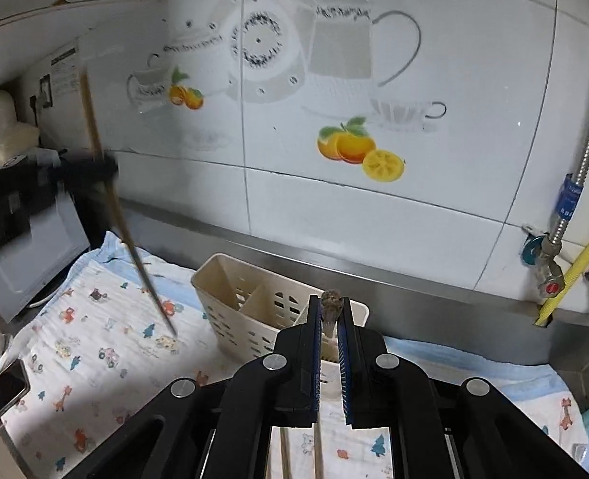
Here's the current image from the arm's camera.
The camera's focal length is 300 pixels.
* **true distance the point at (127, 334) to the point at (519, 355):** 632 mm
* **the point at (548, 276) range from camera:** 214 mm
* **viewer distance to the point at (519, 355):** 336 mm
* **the point at (548, 276) → the point at (207, 417) length:** 316 mm
* **the point at (207, 417) depth value:** 64 mm
* **point-to-point distance the point at (264, 214)–the point at (389, 241):** 175 mm
* **the point at (389, 241) camera depth:** 355 mm
* **nearest to cam (the point at (201, 26)|the point at (264, 214)):** the point at (201, 26)
